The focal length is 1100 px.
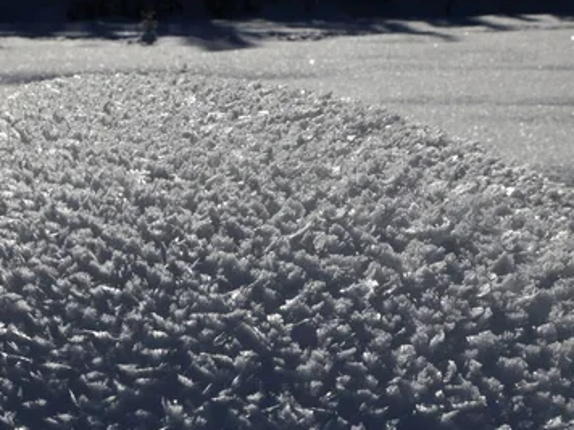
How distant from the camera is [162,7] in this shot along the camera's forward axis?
6.15 metres

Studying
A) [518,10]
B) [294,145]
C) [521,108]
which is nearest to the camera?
[294,145]

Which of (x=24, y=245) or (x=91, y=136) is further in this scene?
(x=91, y=136)

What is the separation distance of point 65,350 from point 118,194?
22cm

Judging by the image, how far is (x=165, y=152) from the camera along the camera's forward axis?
1143 mm

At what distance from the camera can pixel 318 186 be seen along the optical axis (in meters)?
1.10

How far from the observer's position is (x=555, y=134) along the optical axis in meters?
2.52

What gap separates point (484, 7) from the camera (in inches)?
264

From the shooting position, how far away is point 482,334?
92cm

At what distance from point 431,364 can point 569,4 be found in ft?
20.8

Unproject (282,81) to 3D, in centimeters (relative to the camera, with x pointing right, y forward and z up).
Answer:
(-1, 337, 41)

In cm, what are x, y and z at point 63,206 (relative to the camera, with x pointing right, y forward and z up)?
(-21, 101, 1)

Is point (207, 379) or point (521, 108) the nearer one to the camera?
point (207, 379)

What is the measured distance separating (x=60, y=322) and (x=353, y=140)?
1.61 feet

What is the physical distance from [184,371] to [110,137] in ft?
1.34

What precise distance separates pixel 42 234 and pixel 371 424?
1.15 feet

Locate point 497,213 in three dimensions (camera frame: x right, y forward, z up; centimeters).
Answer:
(22, 114, 0)

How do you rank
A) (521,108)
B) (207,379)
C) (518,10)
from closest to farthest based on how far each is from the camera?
(207,379)
(521,108)
(518,10)

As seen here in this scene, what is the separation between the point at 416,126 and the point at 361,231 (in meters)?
0.44

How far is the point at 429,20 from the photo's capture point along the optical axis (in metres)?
5.87

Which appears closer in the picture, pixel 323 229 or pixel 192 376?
pixel 192 376

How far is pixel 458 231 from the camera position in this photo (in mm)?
1059

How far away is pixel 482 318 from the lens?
37.2 inches
